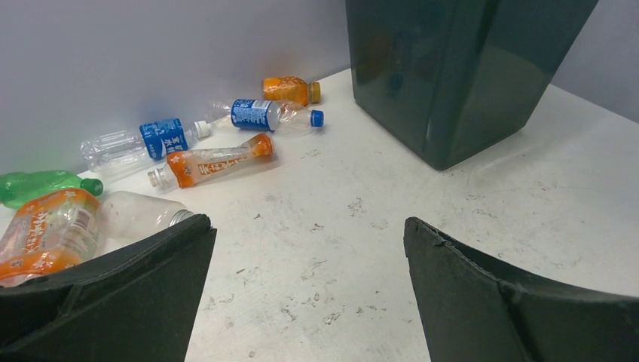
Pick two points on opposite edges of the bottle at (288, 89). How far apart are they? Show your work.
Real size ≈ 11.7 cm
Endpoints: (263, 85), (320, 94)
Size in pixels = √((320 - 263)² + (94 - 85)²) = 58 px
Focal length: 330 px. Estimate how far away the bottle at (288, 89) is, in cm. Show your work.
Depth = focal length · real size / size in pixels = 330 · 11.7 / 58 = 66.6 cm
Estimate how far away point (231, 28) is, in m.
0.580
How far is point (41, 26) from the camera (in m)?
0.449
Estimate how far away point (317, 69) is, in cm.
73.3
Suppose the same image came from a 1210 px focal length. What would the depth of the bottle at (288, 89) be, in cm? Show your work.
Depth = focal length · real size / size in pixels = 1210 · 11.7 / 58 = 244.1 cm
